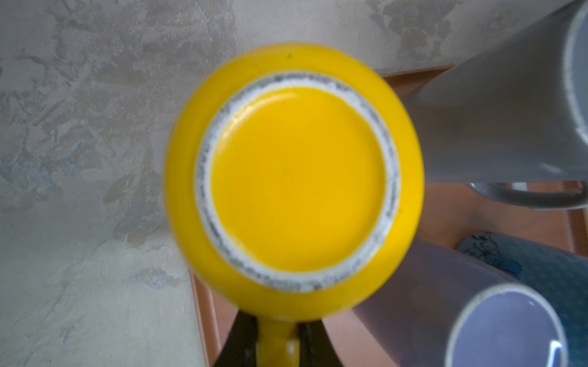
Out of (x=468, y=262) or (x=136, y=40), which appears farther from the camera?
(x=136, y=40)

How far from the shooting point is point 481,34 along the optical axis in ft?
0.702

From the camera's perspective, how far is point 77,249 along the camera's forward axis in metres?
0.159

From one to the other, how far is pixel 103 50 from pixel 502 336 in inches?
12.36

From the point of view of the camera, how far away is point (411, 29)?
0.203 meters

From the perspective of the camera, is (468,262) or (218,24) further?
(218,24)

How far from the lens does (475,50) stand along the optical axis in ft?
0.696

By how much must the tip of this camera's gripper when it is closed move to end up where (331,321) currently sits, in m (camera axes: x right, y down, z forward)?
(0.044, 0.067, 0.085)

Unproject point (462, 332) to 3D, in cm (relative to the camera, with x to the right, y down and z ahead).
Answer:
(8.7, 7.0, 9.9)

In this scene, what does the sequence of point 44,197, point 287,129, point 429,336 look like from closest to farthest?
point 287,129, point 429,336, point 44,197

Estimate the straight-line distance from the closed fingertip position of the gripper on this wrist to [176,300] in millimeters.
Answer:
119

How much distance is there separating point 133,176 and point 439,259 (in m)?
0.227

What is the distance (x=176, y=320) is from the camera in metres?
0.166

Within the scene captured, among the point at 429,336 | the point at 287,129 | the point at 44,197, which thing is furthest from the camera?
the point at 44,197

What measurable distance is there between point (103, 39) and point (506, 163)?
285 mm

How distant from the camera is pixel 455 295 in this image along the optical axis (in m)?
0.106

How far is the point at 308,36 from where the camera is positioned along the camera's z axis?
18.8cm

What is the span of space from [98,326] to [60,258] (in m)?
0.057

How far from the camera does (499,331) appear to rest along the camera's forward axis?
4.08 inches

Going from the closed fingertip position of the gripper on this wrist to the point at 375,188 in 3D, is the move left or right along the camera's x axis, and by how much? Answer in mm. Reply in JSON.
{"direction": "right", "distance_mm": 24}

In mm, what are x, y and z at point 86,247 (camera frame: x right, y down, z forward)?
(-152, 51, 160)

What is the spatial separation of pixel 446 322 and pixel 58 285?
10.14 inches

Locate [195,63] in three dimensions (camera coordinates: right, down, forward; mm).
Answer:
(-74, -90, 175)

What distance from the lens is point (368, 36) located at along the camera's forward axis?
7.76 inches

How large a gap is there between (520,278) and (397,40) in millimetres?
210

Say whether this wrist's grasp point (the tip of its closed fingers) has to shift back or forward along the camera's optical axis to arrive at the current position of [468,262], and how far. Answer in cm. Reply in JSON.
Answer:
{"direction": "forward", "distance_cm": 3.1}
